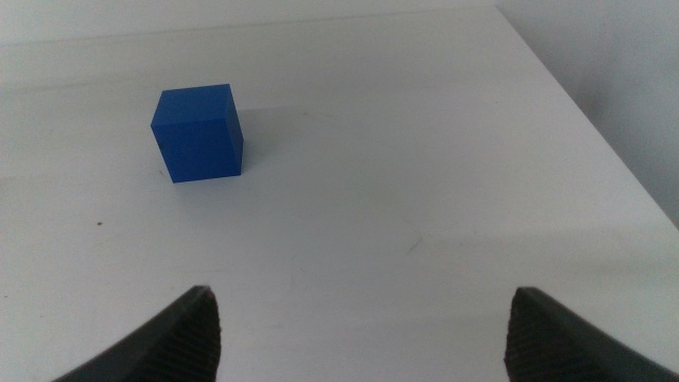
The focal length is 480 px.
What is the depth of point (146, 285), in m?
0.29
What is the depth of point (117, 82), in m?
0.50
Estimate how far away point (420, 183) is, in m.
0.35
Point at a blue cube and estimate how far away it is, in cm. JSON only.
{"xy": [194, 125], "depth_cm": 33.7}
